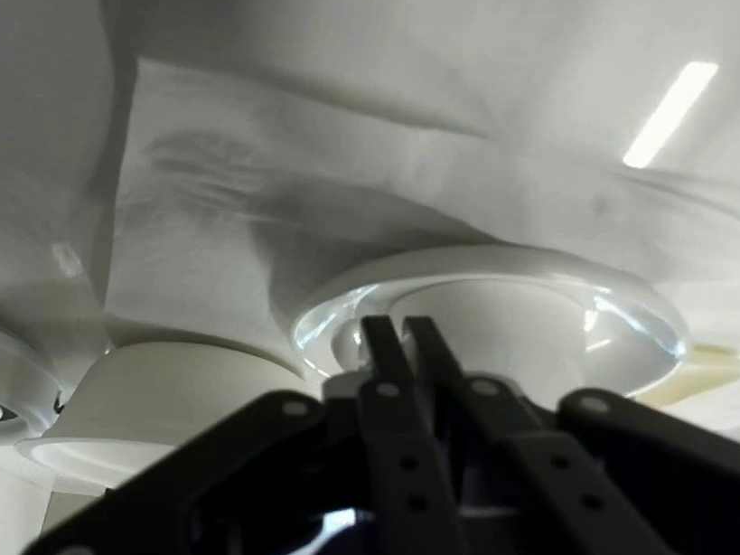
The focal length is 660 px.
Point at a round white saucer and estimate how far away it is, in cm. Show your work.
Location: (541, 315)
Edge pixels: (313, 300), (687, 345)
Apparent size = sqrt((687 - 313)^2 + (345 - 300)^2) = 377 px
Physical size ≈ 10.8 cm
Depth = focal length * physical size / apparent size = 660 * 10.8 / 377 = 18.9 cm
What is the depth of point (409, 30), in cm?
12.2
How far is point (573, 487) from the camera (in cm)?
9.2
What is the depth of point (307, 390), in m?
0.297
